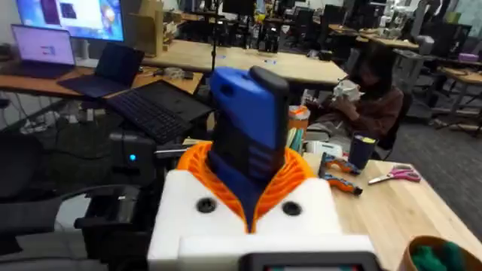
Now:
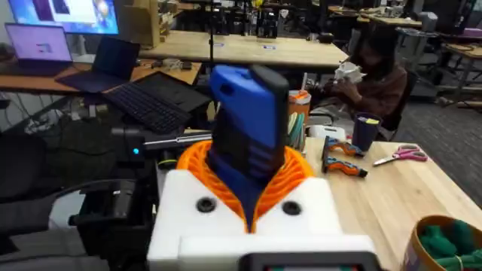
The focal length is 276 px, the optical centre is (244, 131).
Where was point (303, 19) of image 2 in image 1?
[304, 36]
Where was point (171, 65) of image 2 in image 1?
[173, 73]
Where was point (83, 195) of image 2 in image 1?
[89, 199]
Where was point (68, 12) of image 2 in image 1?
[75, 17]
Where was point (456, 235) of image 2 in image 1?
[447, 257]
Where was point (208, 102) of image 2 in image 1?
[208, 112]
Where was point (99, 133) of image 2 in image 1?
[95, 137]
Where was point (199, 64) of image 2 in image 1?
[201, 74]
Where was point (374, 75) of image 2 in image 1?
[371, 95]
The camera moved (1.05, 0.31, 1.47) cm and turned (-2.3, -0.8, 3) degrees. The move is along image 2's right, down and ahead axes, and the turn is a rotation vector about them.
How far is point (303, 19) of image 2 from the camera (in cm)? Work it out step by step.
In image 1: (304, 36)
Lens distortion: small
Without the rotation = (304, 36) rotated by (2.3, 0.8, -3) degrees = (304, 20)
Shift in x = 304 - 303 = 1 px, too small to triangulate
Depth: about 451.4 cm
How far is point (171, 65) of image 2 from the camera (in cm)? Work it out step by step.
In image 1: (173, 73)
Lens distortion: small
Without the rotation = (173, 73) rotated by (2.3, 0.8, -3) degrees = (173, 65)
Shift in x = 173 - 171 = 2 px, too small to triangulate
Depth: about 174.9 cm
